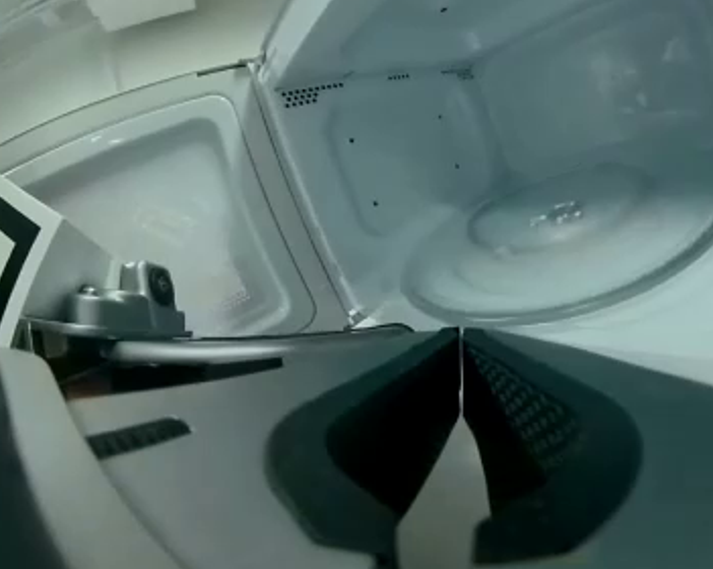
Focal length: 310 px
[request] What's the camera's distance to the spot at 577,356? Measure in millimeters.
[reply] 75 mm
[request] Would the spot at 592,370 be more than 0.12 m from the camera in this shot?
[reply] nope
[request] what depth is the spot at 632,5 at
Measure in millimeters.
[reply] 118 mm
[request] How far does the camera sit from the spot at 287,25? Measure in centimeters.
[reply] 15.7 cm
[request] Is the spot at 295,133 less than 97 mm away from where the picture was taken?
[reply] nope
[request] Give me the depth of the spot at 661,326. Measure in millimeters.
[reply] 81 mm
